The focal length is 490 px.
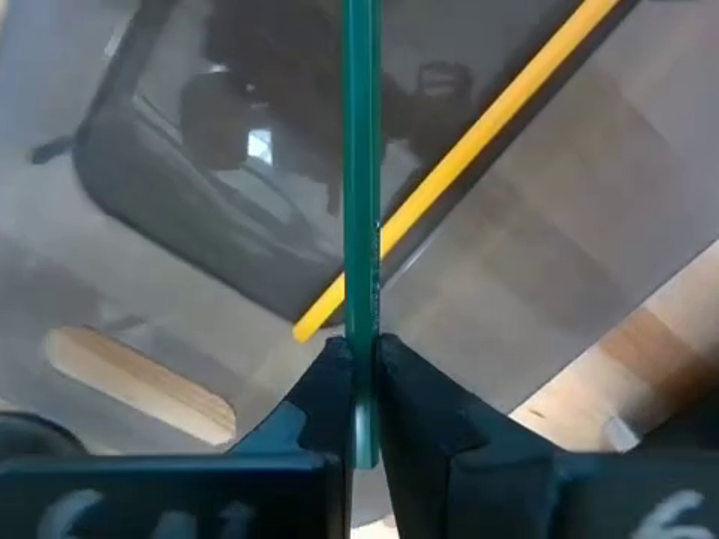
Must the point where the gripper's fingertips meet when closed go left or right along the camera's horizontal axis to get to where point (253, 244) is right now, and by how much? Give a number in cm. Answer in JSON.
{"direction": "left", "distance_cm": 4.0}

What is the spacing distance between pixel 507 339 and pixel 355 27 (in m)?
0.150

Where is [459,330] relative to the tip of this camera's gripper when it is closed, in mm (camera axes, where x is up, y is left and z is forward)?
(-4, -40, 91)

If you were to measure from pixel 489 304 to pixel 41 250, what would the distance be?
17.5 centimetres

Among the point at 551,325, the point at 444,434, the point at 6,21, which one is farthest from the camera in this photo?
the point at 551,325

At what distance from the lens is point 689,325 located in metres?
0.207

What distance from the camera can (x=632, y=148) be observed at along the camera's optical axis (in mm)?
173

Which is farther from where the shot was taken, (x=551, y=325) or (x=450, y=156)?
(x=551, y=325)

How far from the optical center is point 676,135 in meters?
0.172

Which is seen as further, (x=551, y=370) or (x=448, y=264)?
(x=551, y=370)

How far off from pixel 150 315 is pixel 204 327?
0.022m

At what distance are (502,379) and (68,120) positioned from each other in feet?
0.642

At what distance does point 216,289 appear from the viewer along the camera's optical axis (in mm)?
187

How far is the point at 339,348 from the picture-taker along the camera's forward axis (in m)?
0.097

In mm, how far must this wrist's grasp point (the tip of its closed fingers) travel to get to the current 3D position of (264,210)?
83

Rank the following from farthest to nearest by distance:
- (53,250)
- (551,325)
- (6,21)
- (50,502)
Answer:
1. (551,325)
2. (53,250)
3. (6,21)
4. (50,502)

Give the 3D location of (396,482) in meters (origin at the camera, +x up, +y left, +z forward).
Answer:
(-0.037, -0.006, 0.083)

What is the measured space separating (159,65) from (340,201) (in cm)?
7.4

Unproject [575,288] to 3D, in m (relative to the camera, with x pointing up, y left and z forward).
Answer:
(-0.007, -0.083, 0.196)

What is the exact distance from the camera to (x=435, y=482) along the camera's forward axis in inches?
2.51

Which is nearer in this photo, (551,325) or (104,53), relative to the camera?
(104,53)

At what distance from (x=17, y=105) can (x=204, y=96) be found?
63 millimetres

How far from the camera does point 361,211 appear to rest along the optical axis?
96mm

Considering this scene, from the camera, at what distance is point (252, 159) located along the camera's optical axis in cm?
16.5

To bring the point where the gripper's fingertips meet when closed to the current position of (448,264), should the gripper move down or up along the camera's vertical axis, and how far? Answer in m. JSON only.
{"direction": "up", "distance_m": 0.022}

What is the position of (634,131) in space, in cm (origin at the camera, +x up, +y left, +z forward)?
(4.6, -9.1, 17.0)

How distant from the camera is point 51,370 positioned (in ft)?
0.654
